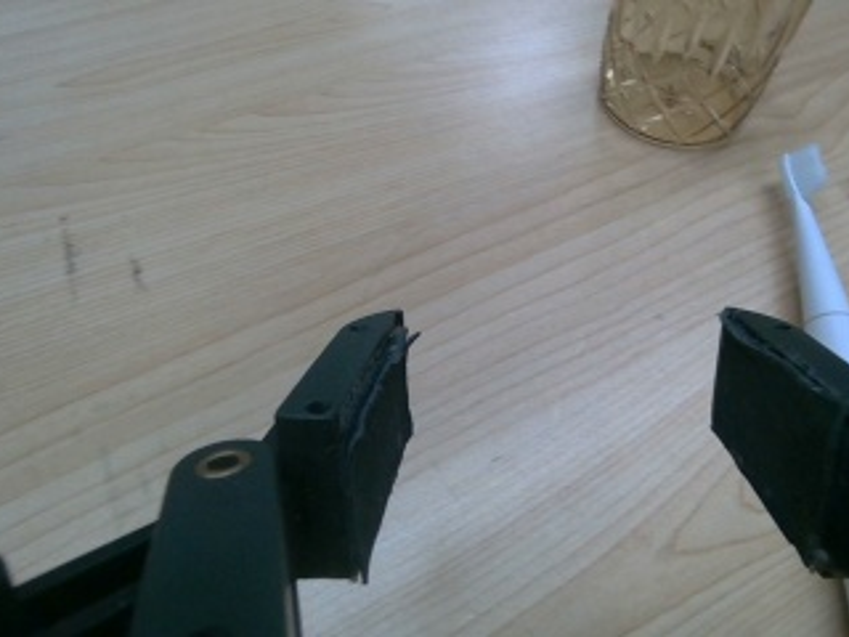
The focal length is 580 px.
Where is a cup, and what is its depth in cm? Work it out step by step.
Position in the image: (699, 67)
Edges: (600, 74), (770, 74)
Size in the image = 770 - 600 = 170 px
Actual size ≈ 6.9 cm
Distance from the camera = focal length * actual size / size in the image = 580 * 6.9 / 170 = 23.5 cm
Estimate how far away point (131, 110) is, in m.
0.248
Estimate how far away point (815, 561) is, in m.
0.076
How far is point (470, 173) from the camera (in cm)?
24.0
